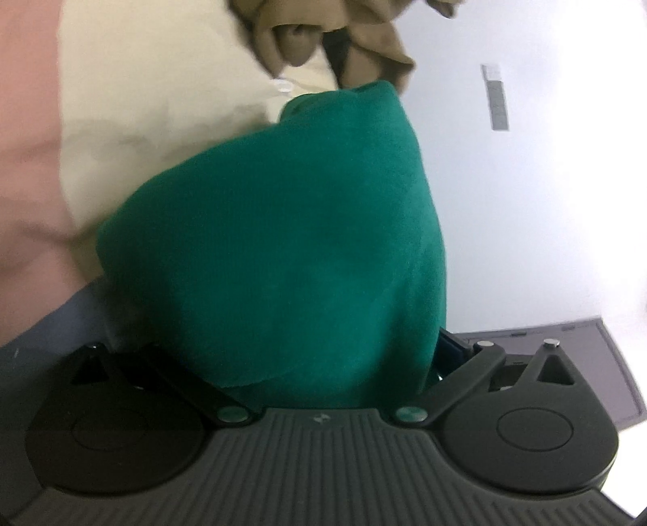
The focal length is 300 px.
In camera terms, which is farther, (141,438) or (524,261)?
(524,261)

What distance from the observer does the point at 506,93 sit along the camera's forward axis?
1108 mm

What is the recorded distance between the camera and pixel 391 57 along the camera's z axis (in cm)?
38.1

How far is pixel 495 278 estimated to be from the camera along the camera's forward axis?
161.2 cm

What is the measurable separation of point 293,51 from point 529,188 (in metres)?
1.570

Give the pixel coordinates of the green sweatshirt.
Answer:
[282,251]

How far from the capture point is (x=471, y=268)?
63.94 inches

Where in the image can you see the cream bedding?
(153, 121)

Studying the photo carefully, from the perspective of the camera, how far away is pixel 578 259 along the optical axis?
1.377m

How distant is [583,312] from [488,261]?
926 millimetres

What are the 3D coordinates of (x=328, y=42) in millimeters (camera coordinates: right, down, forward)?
(3, -318, 353)

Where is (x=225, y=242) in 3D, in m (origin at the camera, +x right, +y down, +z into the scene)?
(-0.029, -0.006, 0.083)

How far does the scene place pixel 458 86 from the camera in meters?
1.172

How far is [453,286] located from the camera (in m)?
1.714

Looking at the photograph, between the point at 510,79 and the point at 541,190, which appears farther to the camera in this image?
the point at 541,190

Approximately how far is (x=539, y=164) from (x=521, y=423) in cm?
167.5

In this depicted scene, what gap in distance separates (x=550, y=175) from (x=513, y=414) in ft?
5.622

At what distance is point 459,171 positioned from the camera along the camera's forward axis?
1386 millimetres
